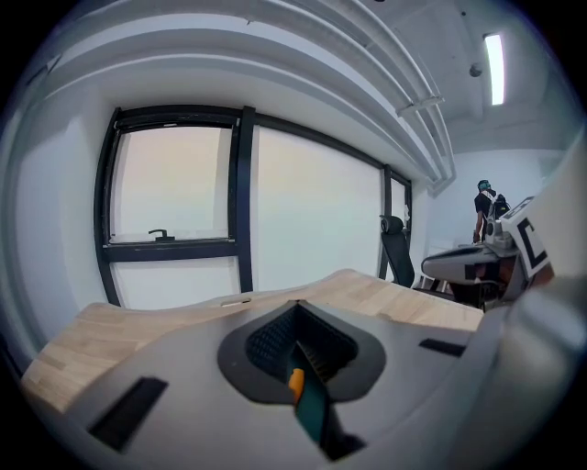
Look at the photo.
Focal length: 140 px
[INFO] pixel x=208, y=229 depth from viewpoint: 727 mm
[INFO] pixel x=329, y=115 z-depth: 745 mm
[INFO] nearest pick (pixel x=389, y=179, pixel x=404, y=197): Pixel x=389, y=179
[INFO] pixel x=270, y=287 z-depth: 948 mm
[INFO] pixel x=406, y=261 camera depth: 987 mm
